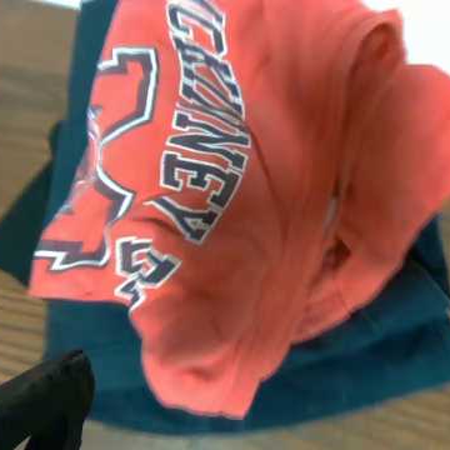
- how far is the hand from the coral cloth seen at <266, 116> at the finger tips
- About 17.2 cm.
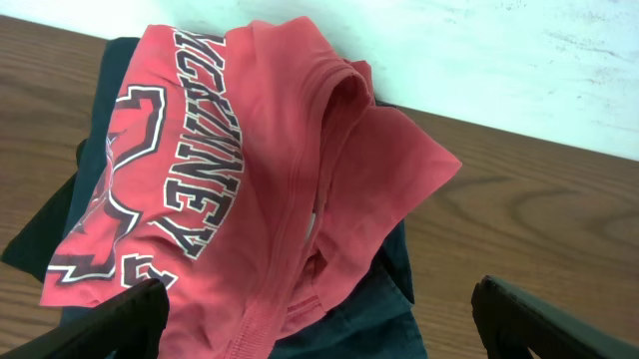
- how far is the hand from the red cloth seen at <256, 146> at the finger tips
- About 15.1 cm.
